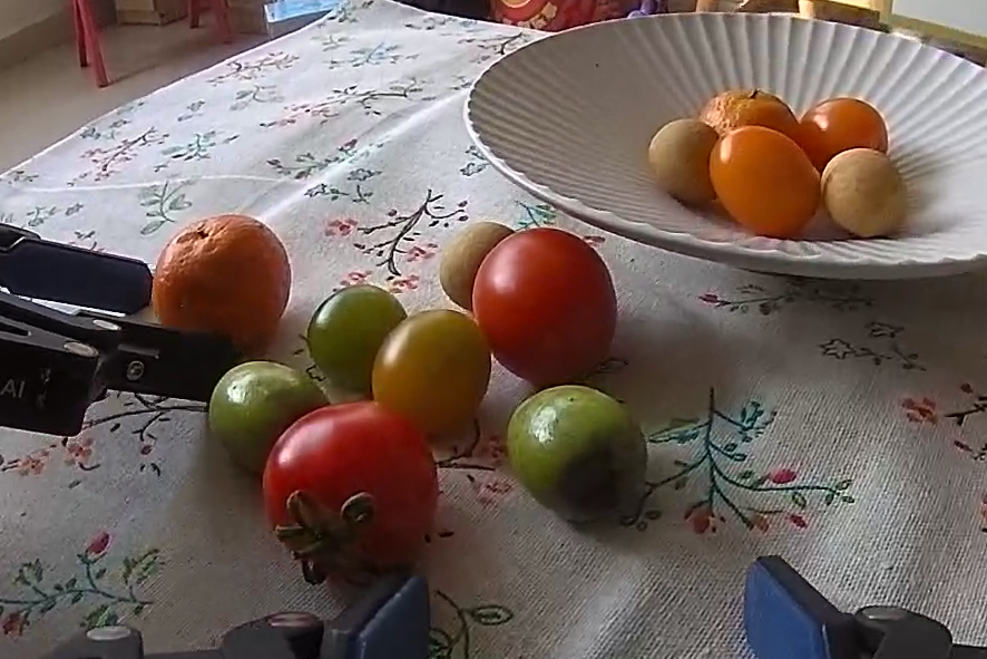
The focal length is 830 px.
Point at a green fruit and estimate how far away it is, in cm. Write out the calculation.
Location: (574, 437)
Edges: (508, 454), (646, 454)
Span in pixels = 646 - 508 = 138 px
Physical span ≈ 2.9 cm
Distance = focal length × physical span / span in pixels = 830 × 2.9 / 138 = 17.4 cm
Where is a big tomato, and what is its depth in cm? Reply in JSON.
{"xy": [351, 487], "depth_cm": 15.1}
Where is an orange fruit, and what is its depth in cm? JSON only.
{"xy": [221, 271], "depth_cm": 20.9}
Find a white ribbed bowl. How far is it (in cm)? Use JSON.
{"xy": [567, 115], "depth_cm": 27.7}
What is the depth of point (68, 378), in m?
0.146
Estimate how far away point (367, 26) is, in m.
0.480
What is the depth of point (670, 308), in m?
0.230
